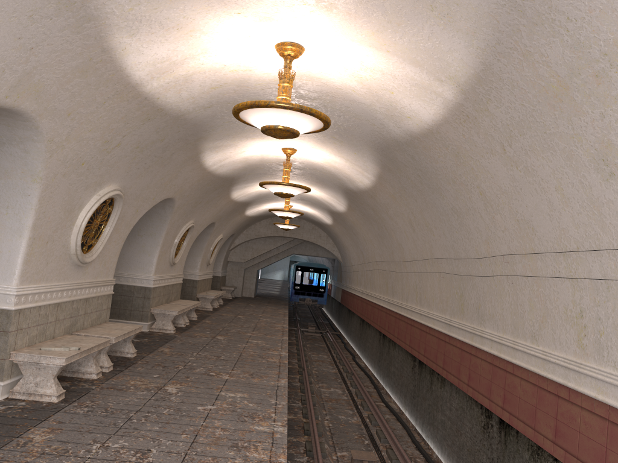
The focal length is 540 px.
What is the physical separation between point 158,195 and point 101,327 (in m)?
2.56

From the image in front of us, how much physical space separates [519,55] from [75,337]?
251 inches

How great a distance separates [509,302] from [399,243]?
17.5 feet

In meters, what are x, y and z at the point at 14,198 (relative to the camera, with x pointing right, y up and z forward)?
(-3.18, 0.36, 5.77)

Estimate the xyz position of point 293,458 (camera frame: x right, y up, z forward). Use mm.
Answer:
(-235, -3336, 7857)

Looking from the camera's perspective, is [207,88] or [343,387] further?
[343,387]

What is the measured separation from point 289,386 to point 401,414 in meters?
2.79

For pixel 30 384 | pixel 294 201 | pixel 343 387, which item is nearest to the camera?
pixel 30 384

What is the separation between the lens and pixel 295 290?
31581mm

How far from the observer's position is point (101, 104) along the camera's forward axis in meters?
5.52

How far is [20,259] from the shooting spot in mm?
5910

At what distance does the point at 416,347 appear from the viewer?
10.4 meters

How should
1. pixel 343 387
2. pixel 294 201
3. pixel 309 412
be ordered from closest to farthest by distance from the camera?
pixel 309 412 → pixel 343 387 → pixel 294 201

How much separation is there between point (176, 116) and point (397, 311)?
24.0ft

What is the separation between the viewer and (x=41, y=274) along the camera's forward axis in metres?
6.43

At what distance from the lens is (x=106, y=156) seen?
21.8ft

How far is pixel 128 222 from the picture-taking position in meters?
9.01

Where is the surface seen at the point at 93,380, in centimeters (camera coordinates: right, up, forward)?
(-285, -197, 707)

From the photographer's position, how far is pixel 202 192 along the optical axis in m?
12.1

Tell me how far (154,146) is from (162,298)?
246 inches

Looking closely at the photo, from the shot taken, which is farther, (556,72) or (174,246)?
(174,246)

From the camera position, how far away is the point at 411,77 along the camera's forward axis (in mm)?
5275

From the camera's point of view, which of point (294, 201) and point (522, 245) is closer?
point (522, 245)
